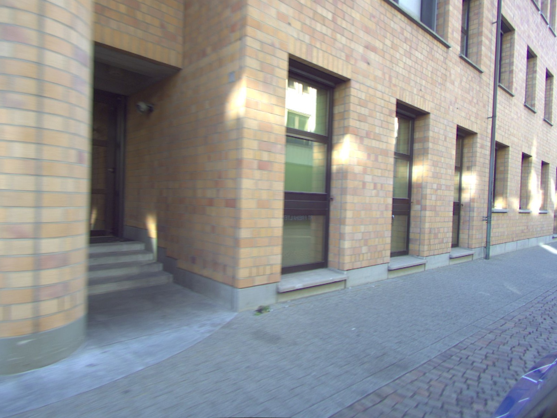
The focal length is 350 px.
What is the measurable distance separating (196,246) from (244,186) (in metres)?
1.36

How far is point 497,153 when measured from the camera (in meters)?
11.2

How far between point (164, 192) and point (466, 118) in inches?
314

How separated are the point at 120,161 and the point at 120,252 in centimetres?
202

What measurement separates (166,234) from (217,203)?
1.57 m

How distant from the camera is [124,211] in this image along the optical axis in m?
7.11

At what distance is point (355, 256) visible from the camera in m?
6.15

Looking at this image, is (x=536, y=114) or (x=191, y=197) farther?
(x=536, y=114)

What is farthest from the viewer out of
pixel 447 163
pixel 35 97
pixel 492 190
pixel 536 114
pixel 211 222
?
pixel 536 114

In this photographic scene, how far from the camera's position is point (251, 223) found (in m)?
4.53

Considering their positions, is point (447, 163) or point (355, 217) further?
point (447, 163)

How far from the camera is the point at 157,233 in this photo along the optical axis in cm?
608

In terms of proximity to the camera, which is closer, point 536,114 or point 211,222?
point 211,222

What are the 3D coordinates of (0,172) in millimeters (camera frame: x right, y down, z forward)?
(-2187, -275, 2580)

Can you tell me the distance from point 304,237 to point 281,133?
1982mm

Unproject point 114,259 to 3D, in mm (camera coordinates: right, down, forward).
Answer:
(-2769, 821, 5658)

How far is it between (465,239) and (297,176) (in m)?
6.86

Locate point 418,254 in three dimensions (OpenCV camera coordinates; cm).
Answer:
(320, 101, 818)

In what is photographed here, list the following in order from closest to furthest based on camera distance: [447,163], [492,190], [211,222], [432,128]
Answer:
1. [211,222]
2. [432,128]
3. [447,163]
4. [492,190]

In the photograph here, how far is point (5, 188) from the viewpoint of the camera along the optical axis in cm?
258

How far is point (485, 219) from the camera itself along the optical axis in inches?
418

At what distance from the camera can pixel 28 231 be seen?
268 cm

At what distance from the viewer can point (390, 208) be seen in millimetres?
6915
